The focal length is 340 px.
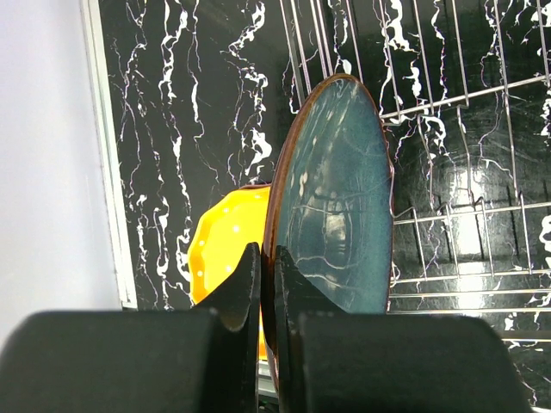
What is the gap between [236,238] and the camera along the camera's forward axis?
40.1 cm

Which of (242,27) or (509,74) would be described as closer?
(509,74)

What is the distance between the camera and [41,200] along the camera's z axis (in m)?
0.49

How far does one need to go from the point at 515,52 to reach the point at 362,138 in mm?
206

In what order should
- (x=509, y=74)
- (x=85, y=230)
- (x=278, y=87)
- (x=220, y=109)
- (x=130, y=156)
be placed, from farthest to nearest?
(x=85, y=230)
(x=130, y=156)
(x=220, y=109)
(x=278, y=87)
(x=509, y=74)

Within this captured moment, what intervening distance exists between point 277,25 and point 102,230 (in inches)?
17.31

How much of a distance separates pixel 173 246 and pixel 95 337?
0.47 m

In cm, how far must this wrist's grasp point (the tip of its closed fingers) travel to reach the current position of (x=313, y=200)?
5.0

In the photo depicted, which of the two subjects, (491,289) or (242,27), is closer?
(491,289)

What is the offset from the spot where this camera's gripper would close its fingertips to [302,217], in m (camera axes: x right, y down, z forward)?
(0.015, -0.015, 0.028)

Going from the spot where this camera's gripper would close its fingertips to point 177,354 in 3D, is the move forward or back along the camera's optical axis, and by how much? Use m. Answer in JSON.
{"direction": "back", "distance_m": 0.111}

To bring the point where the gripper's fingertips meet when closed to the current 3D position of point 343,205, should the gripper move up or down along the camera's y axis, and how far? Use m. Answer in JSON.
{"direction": "up", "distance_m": 0.022}

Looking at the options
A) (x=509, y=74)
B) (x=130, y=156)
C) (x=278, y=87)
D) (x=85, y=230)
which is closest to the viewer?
(x=509, y=74)

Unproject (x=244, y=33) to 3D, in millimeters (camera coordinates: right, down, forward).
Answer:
(-38, -211, 400)

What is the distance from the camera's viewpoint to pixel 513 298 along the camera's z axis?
336 millimetres

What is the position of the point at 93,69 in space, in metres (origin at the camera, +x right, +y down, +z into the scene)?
(-0.286, -0.219, 0.518)

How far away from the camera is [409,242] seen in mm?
365

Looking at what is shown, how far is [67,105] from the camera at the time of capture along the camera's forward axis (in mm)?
524

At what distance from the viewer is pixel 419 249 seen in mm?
363

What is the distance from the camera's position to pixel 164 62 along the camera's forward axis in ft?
1.47

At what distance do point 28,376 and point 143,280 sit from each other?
53.2cm

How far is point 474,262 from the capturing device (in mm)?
344

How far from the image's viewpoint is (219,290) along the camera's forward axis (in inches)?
3.59

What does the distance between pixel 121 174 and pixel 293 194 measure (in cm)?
41.8

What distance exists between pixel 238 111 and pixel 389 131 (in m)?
0.18

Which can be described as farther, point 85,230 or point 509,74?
point 85,230

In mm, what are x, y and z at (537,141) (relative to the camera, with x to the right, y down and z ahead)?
(244, -64, 310)
